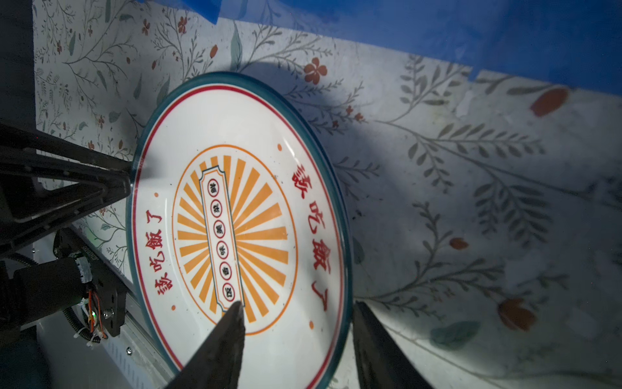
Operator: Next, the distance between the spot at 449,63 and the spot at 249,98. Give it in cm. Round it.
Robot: Around 10 centimeters.
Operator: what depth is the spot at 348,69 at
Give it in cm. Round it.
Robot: It's about 12 centimeters away.
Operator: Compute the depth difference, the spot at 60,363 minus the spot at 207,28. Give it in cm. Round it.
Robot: The gap is 26 centimeters.
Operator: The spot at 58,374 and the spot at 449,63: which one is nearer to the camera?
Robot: The spot at 449,63, by the look of it.
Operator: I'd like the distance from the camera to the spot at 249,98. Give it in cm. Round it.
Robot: Depth: 12 centimeters.
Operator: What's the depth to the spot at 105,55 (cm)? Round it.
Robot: 25 centimeters or so.
